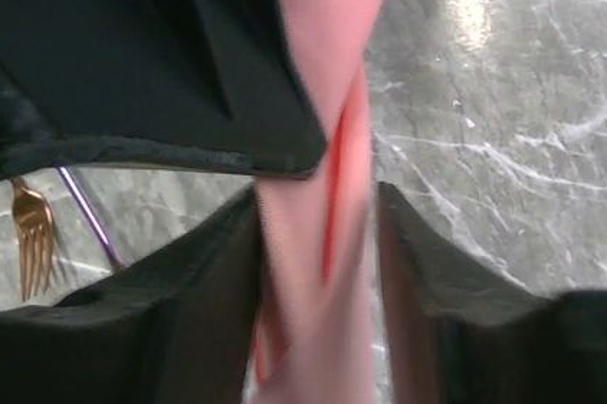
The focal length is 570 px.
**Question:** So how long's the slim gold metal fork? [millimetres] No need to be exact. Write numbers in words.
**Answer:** Fifty-nine millimetres

